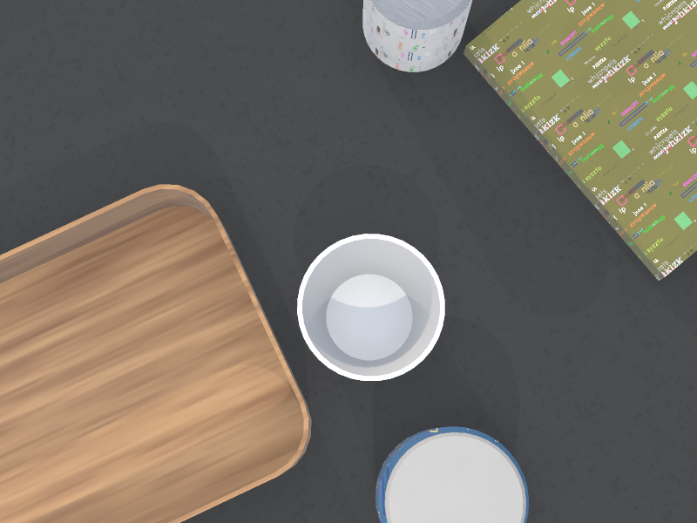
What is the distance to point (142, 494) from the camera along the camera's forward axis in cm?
106.5

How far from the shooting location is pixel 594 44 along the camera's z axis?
3.528ft

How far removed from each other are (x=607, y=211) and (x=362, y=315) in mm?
169

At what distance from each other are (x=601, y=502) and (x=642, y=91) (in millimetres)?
262

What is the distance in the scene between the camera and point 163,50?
1.098 m

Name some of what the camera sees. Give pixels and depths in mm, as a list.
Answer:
- cup (370, 307): 1076 mm

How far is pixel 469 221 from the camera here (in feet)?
3.564

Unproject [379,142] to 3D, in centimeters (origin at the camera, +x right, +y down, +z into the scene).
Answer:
(2.0, -7.7, 109.2)

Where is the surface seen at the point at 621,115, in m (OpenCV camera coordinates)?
(0.174, -0.093, 1.070)

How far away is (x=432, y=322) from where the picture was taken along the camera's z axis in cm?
101.1

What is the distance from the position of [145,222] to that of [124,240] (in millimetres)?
18

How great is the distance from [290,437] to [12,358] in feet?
0.605

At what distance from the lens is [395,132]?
1.093m

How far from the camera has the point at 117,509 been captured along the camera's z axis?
106.4 centimetres

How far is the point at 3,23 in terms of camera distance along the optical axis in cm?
110.0
